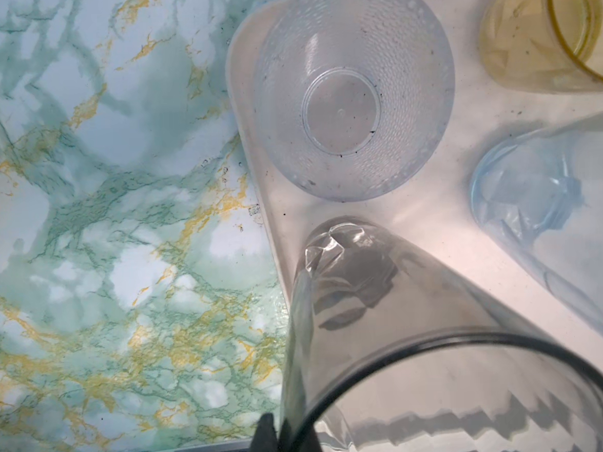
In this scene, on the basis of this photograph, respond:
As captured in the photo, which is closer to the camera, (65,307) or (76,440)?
(65,307)

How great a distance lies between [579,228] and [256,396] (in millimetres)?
219

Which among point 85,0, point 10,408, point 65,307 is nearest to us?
point 85,0

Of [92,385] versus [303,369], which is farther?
[92,385]

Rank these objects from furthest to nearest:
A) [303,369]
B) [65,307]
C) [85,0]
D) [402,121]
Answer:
[65,307]
[85,0]
[402,121]
[303,369]

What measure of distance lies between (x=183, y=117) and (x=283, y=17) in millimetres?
114

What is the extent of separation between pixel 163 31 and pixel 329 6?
0.131m

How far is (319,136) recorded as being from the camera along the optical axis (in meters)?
0.131

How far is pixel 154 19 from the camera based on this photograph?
0.205m

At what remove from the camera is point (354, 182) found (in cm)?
13.4

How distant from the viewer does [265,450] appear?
0.251 feet

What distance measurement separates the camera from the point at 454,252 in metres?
0.217

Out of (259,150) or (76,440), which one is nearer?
(259,150)

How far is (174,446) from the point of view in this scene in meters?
0.267

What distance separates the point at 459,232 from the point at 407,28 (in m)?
0.128

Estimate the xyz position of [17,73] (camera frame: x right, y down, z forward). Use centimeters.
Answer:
(-18.7, -9.4, 21.8)

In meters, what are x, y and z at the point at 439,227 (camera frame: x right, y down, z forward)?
(0.083, 0.001, 0.215)

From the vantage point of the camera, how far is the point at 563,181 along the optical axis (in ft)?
0.392

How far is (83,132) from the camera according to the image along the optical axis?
0.729 feet

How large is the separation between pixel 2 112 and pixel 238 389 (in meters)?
0.244

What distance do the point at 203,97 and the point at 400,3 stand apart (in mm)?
131

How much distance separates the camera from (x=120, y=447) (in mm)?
271

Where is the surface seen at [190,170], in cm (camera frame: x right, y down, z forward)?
(-7.2, -3.4, 22.2)
